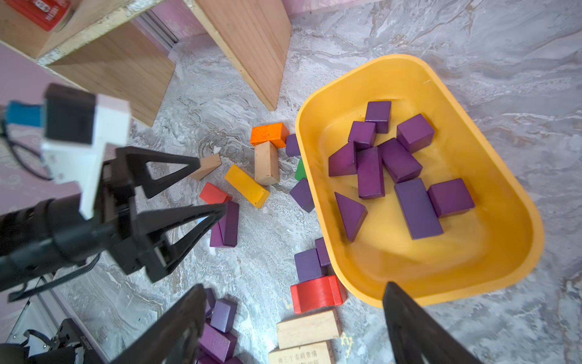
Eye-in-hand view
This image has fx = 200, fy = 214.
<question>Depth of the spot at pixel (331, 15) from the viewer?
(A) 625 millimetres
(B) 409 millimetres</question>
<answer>(B) 409 millimetres</answer>
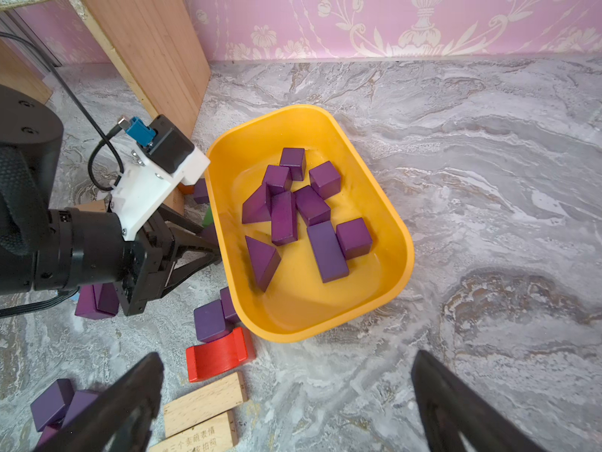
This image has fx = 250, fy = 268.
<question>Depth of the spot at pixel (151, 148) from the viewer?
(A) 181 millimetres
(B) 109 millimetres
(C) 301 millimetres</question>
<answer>(A) 181 millimetres</answer>
